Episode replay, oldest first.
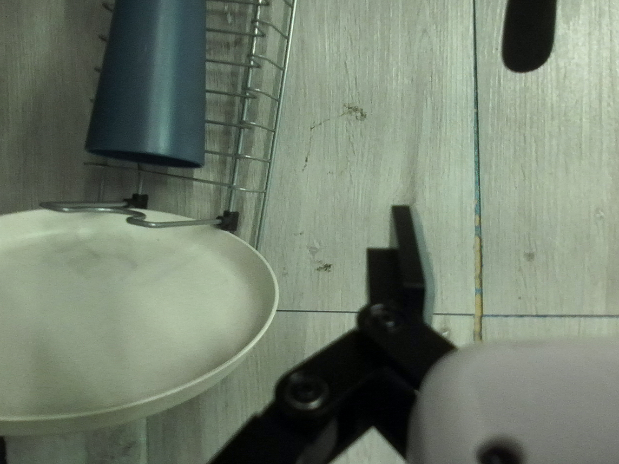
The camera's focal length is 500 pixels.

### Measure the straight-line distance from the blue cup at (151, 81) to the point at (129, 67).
1.9 cm.

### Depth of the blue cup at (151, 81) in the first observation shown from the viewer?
37.9 cm.

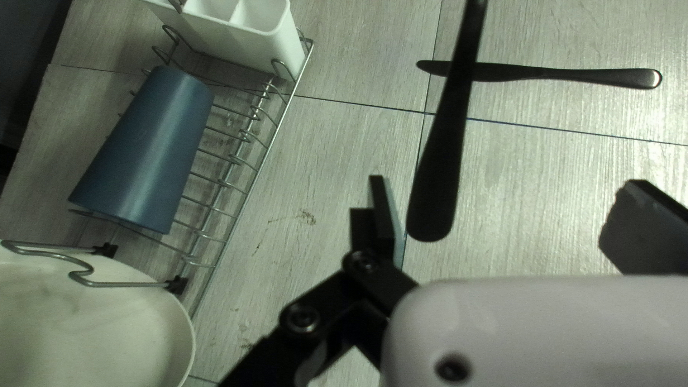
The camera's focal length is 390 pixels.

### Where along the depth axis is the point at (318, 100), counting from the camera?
43.1 cm.

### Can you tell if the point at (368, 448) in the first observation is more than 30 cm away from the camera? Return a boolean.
True

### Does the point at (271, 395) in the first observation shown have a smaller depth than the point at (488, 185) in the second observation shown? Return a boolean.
False

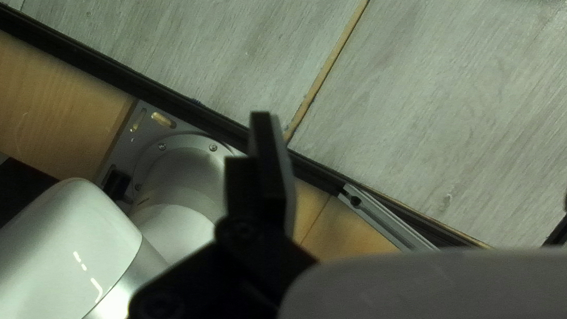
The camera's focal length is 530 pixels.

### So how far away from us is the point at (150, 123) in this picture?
55.6 cm.

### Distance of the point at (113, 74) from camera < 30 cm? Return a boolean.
False

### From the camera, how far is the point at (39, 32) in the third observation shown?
50.8 cm.

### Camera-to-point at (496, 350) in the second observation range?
6.7 cm.

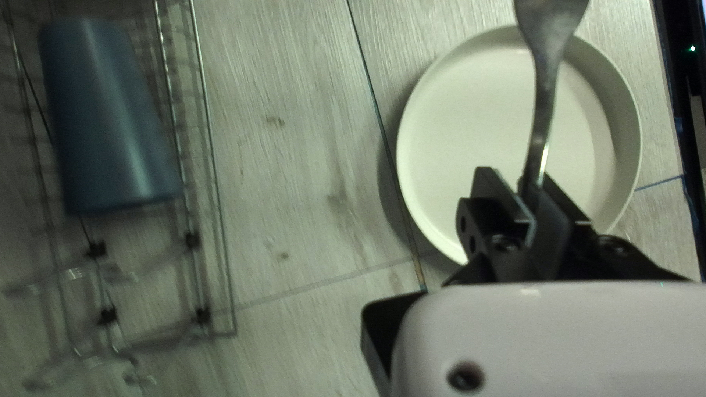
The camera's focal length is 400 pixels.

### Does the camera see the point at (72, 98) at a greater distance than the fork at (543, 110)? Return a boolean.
True

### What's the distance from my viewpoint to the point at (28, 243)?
38.9 cm.

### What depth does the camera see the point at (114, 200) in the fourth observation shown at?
30.1 cm.

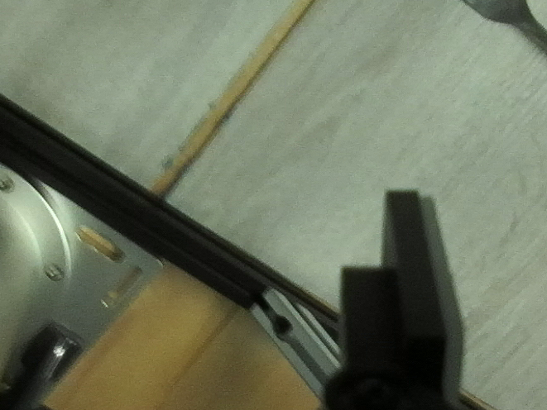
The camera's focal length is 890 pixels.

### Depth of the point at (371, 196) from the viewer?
47.9 cm.

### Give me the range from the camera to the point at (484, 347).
52.4 cm.

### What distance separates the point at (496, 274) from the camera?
50.2 cm.

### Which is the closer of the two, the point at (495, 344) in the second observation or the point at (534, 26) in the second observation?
The point at (495, 344) in the second observation.

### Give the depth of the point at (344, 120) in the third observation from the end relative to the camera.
57.1 cm.

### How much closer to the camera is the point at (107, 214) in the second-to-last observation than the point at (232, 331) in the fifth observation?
12.3 cm.

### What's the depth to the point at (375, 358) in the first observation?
10.0 cm.

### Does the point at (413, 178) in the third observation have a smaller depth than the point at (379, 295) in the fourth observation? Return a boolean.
False

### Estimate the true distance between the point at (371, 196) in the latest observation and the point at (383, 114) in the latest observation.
4.7 cm.

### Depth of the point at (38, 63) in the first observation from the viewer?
50.9 cm.

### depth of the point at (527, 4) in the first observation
17.6 cm.

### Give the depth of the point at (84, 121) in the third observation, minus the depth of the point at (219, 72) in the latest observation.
10.7 cm.

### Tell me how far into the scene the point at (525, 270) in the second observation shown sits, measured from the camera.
36.7 cm.

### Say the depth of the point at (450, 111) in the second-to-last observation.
40.7 cm.

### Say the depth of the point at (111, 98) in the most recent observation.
45.3 cm.

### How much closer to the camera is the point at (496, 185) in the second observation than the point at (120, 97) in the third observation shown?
16.1 cm.

